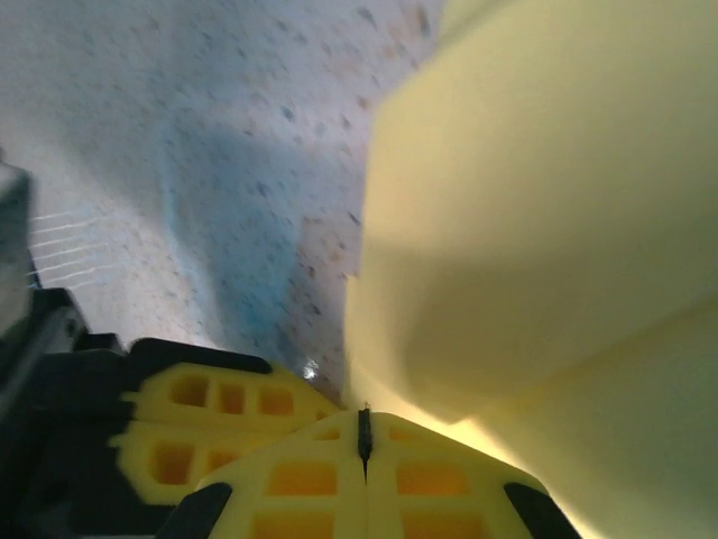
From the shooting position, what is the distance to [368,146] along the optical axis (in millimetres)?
95

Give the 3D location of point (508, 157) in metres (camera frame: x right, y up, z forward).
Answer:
(0.025, 0.019, 0.073)

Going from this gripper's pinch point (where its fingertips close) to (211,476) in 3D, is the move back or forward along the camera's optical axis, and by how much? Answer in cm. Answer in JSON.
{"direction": "back", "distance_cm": 2.7}

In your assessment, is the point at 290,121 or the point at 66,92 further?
the point at 66,92

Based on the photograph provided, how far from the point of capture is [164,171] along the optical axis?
0.577ft

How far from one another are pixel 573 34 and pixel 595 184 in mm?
21

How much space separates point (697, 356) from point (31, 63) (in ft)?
1.18

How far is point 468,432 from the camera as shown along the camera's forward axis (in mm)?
98

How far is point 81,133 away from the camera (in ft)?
0.80

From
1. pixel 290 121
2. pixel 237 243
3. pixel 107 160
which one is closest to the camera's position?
pixel 290 121

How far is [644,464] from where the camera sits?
0.237 feet

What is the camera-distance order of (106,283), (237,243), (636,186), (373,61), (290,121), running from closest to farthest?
(636,186)
(373,61)
(290,121)
(237,243)
(106,283)

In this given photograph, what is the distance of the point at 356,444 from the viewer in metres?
0.07

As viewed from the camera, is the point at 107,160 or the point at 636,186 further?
the point at 107,160

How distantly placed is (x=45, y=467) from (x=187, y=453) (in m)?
0.03

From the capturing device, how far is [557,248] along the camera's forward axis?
0.07 m

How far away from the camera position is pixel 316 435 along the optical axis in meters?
0.08

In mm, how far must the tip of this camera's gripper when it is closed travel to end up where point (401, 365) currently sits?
21

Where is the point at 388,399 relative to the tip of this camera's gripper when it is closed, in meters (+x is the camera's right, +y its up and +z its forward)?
(0.006, 0.002, 0.022)

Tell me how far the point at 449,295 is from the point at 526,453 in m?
0.04

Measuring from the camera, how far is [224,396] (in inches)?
4.76

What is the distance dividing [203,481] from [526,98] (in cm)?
7.6

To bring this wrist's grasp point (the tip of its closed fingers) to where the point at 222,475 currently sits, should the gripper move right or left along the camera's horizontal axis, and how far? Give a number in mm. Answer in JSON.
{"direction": "left", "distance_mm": 22}

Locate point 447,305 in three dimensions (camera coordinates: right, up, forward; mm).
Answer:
(18, -7, 91)

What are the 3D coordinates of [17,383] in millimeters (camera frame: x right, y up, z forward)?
(-90, -29, 113)

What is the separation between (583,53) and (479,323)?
0.160 ft

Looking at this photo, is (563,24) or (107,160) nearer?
(563,24)
